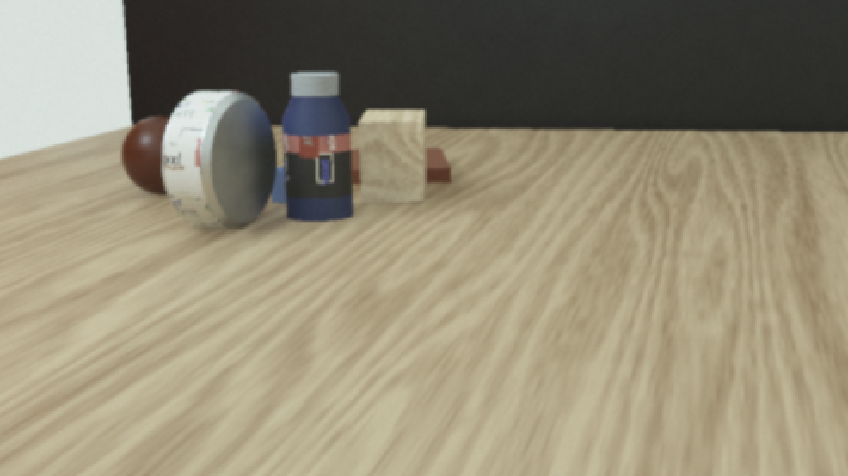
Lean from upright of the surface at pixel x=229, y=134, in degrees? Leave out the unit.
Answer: 0
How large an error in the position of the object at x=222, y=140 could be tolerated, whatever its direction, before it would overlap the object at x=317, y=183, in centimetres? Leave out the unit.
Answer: 0.5
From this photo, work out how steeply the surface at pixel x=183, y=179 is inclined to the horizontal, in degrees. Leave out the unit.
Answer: 81
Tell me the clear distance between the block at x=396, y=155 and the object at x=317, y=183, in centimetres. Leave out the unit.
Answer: 3.1
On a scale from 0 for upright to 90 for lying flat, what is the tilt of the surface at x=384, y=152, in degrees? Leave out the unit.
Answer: 0
